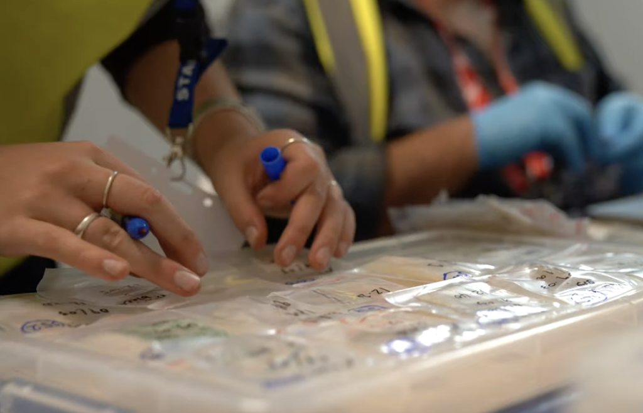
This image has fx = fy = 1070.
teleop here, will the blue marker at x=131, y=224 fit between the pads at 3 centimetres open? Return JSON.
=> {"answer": true}
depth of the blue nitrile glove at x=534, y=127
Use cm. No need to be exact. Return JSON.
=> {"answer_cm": 118}
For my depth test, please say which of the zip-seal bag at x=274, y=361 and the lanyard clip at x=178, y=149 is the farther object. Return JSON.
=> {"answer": "lanyard clip"}
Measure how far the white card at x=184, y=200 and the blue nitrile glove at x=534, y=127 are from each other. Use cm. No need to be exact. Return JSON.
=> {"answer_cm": 51}
